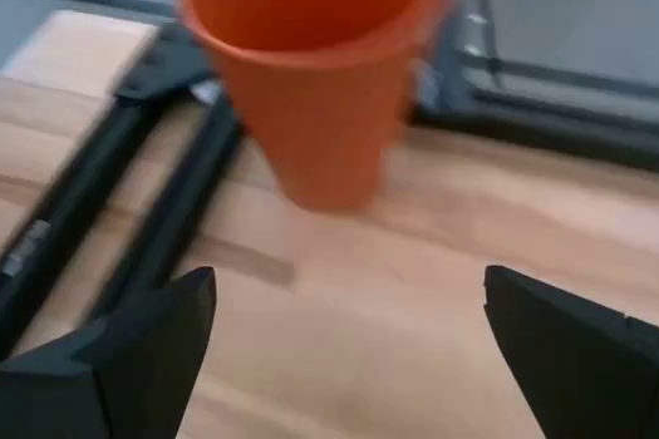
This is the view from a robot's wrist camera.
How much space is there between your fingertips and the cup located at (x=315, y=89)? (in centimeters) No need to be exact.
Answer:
The cup located at (x=315, y=89) is located 6 centimetres from the end effector's fingertips.
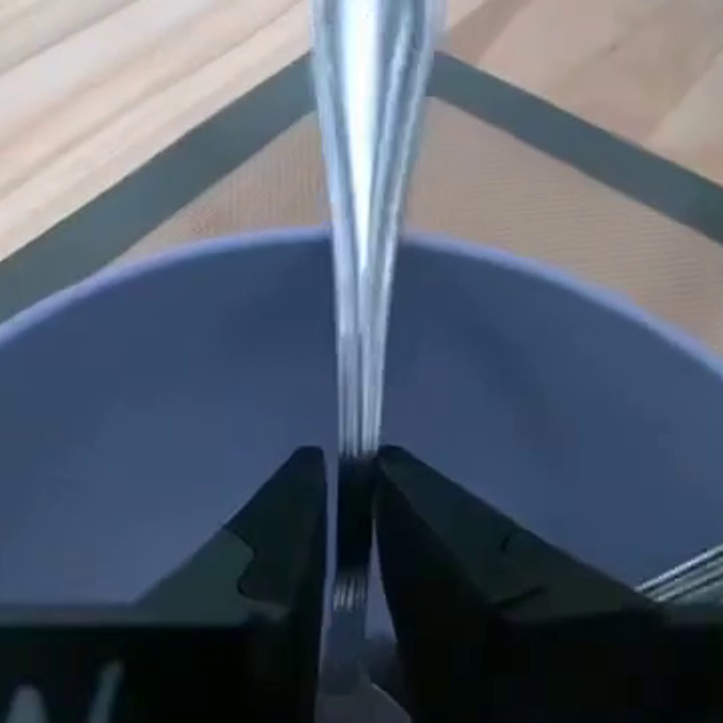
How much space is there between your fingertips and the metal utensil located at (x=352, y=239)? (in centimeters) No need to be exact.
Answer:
The metal utensil located at (x=352, y=239) is located 4 centimetres from the end effector's fingertips.
